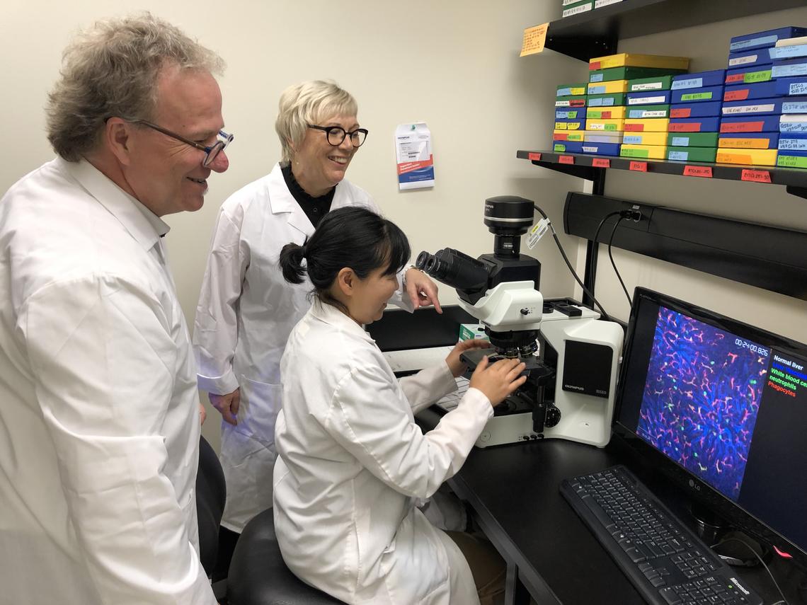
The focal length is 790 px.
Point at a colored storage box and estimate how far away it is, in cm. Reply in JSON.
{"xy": [628, 73], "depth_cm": 190.7}
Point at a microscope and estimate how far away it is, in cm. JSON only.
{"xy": [534, 336], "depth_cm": 168.9}
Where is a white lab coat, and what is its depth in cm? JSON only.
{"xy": [254, 328], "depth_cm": 200.9}
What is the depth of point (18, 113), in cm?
198.6
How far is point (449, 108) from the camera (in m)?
2.316
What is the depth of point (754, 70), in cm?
155.4
